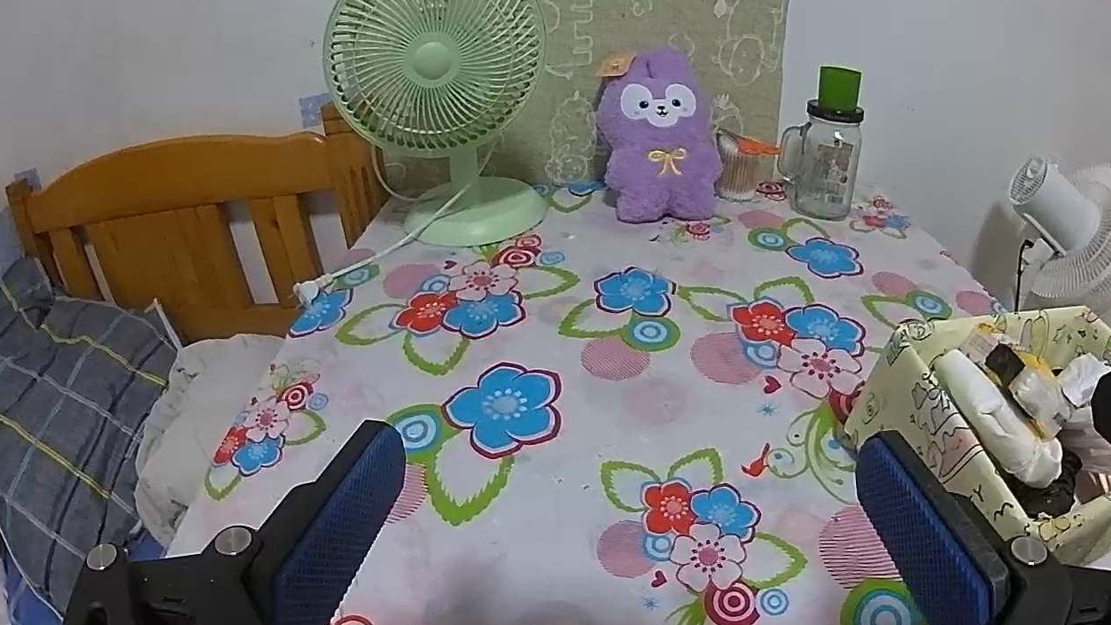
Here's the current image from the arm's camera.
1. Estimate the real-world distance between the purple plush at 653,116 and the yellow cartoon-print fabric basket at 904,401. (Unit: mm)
Roughly 453 millimeters.
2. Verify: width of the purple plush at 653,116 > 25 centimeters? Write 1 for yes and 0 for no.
0
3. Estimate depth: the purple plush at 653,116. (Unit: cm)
Roughly 62.2 centimeters.
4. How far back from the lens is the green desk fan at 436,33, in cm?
Roughly 43.7 centimeters.
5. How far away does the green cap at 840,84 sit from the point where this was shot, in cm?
Roughly 58.8 centimeters.
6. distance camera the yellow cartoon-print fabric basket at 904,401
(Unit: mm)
Roughly 266 millimeters.
